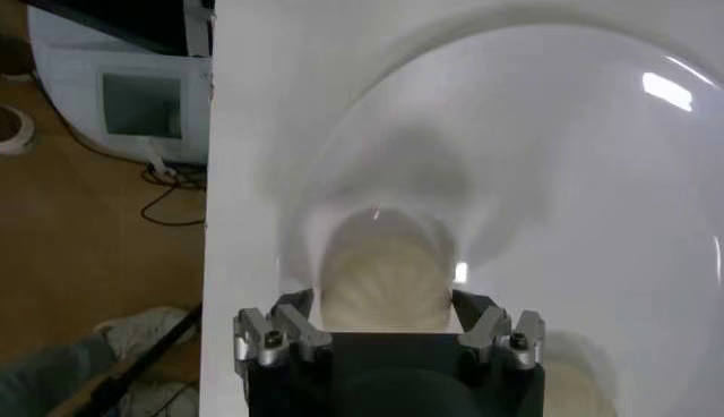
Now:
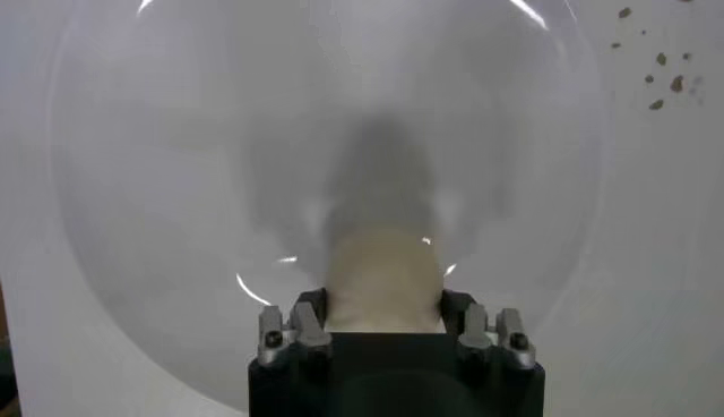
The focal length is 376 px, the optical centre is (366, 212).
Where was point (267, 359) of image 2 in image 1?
on the gripper
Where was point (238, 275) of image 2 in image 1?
hidden
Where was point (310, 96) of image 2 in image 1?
[500, 221]
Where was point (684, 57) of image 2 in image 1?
out of view
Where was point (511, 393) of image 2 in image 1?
on the gripper
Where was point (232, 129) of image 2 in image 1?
[425, 242]
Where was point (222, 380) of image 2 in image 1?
out of view
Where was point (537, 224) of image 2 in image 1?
[707, 368]
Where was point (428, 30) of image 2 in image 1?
[619, 173]
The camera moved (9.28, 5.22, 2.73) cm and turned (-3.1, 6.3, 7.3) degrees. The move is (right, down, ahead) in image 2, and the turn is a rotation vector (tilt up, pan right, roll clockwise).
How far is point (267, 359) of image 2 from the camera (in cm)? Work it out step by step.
In image 1: it moves with the camera, so can't triangulate
Estimated depth ≈ 14.1 cm
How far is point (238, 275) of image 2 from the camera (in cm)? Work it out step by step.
In image 1: hidden, so can't triangulate
Estimated depth ≈ 23.5 cm
